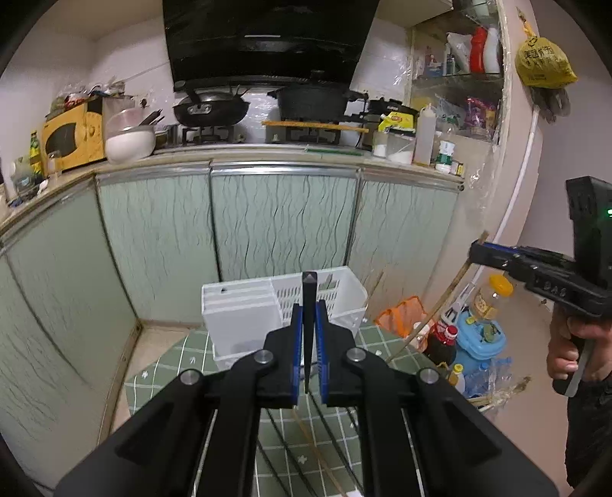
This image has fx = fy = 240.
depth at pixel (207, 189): 0.635 m.
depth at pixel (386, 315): 0.804 m.
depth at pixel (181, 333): 0.923 m.
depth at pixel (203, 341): 0.435 m.
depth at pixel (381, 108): 0.849 m.
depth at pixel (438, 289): 0.908 m.
